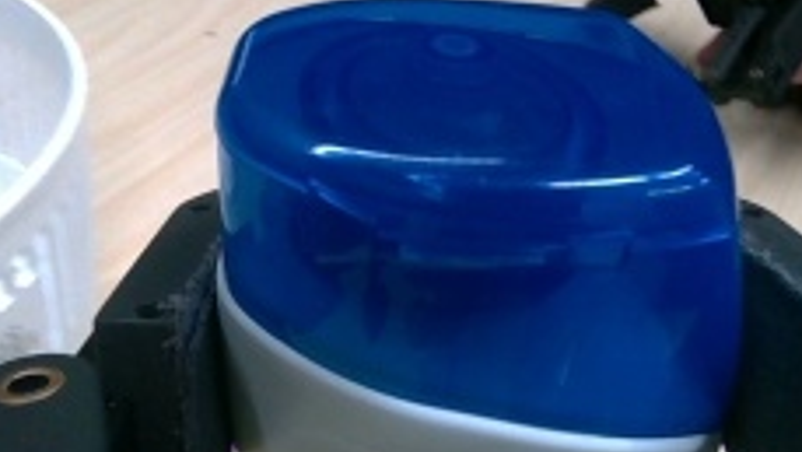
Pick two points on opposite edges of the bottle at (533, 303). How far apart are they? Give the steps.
Real size ≈ 5.2 cm
Edge pixels: (222, 303), (737, 303)
Size in pixels = 737 − 222 = 515 px
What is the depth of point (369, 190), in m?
0.065
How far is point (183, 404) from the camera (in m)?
0.072
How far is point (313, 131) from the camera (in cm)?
6.9
